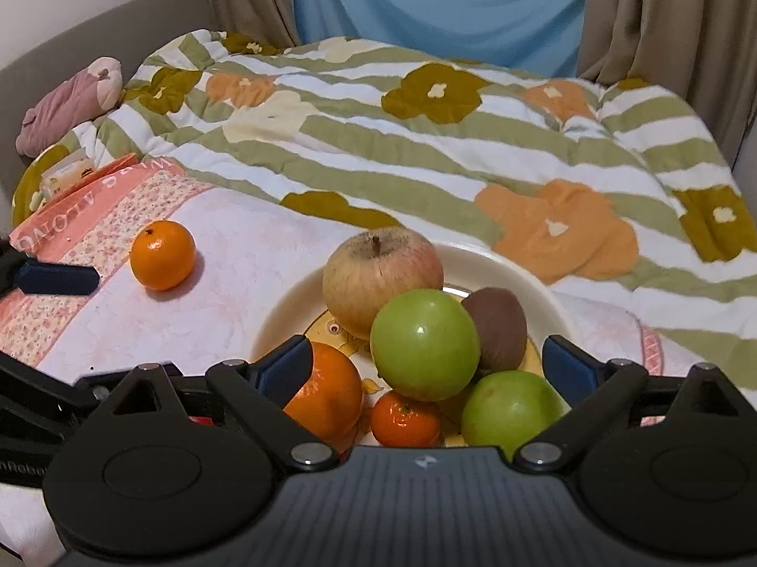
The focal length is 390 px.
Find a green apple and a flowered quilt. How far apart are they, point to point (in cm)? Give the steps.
Green apple: pixel (423, 337), depth ≈ 17.1 cm
Flowered quilt: pixel (609, 193), depth ≈ 63.2 cm
Offset in the image plane ≈ 35.4 cm
Depth offset = 63.2 − 17.1 = 46.1 cm
Total distance = √(offset in the image plane² + depth offset²) = √(35.4² + 46.1²) = 58.1 cm
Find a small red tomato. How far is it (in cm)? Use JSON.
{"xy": [402, 422], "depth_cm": 18.2}
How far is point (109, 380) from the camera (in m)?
0.10
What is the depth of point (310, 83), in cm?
96.8
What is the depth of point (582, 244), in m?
0.56
